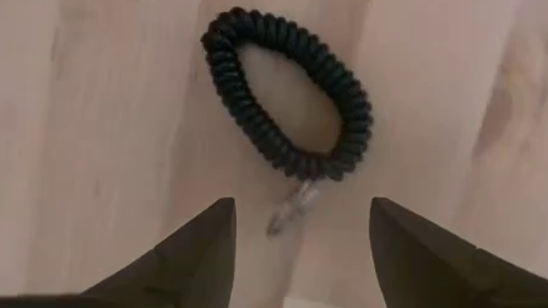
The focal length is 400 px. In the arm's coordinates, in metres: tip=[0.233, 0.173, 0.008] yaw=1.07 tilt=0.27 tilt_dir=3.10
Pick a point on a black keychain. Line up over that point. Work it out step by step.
Black keychain: at (287, 95)
Where the gripper would land: (308, 196)
Gap right in the picture ≈ -0.007 m
Gap up in the picture ≈ 0.032 m
Picture right, in the arm's axes = (cos(yaw), sin(yaw)) = (cos(1.07), sin(1.07)) = (0.480, 0.877)
Picture up, in the arm's axes = (-sin(yaw), cos(yaw)) = (-0.877, 0.480)
Move = gap right × picture right + gap up × picture up = -0.007 × (0.480, 0.877) + 0.032 × (-0.877, 0.480) = (-0.031, 0.009) m
Goal = tip + move = (0.233, 0.173) + (-0.031, 0.009) = (0.202, 0.182) m
Distance to move = √((-0.031)² + 0.009²) = 0.032 m
Lined up before moving (within 0.02 m)? 0.032 ≥ 0.02, so no
